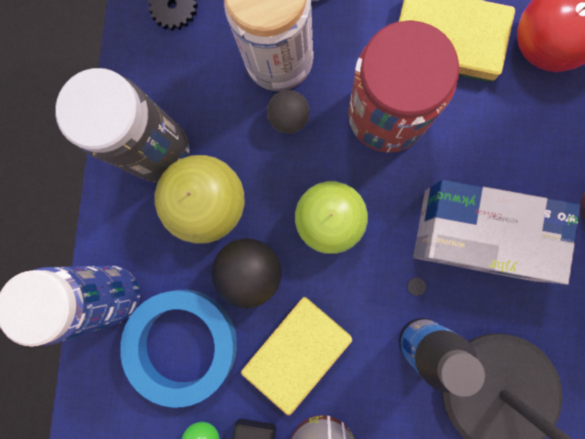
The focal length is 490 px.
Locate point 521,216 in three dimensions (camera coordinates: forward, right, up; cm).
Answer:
(42.3, 19.6, 0.3)

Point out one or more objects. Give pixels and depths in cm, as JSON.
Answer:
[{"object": "jar", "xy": [66, 303], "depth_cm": 36.6}, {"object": "sponge", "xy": [296, 356], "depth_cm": 47.2}, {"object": "bottle", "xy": [441, 358], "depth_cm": 36.2}, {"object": "box", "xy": [497, 231], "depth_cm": 42.3}]

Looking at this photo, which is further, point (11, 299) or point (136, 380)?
point (136, 380)

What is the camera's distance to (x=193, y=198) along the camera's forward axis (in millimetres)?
436

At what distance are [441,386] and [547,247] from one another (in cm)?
15.3

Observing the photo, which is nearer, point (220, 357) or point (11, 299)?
point (11, 299)

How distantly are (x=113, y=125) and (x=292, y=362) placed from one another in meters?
0.266

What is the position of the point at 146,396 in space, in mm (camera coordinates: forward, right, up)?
(477, -141, -171)

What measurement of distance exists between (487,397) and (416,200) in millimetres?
199

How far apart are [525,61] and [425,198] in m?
0.177

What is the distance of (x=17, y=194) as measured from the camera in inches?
57.14

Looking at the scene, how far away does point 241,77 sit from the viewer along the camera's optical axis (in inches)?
20.58

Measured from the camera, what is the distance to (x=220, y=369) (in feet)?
1.560

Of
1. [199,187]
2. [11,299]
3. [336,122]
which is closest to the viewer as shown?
[11,299]

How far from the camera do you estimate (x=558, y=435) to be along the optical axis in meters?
0.363

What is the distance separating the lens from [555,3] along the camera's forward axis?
1.449 ft

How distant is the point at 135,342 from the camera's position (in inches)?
18.98

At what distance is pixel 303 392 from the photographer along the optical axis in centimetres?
46.8
